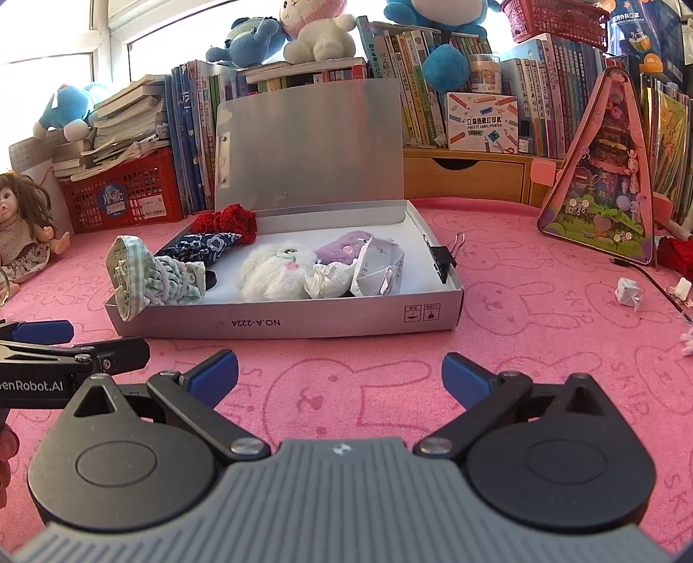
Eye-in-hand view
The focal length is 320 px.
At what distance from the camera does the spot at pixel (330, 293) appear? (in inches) 9.7in
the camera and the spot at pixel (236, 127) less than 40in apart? yes
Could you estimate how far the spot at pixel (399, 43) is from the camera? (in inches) 17.5in
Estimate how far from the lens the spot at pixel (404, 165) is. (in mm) 483mm
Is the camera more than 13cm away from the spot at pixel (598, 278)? yes
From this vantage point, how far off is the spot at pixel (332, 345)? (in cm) 23.1cm
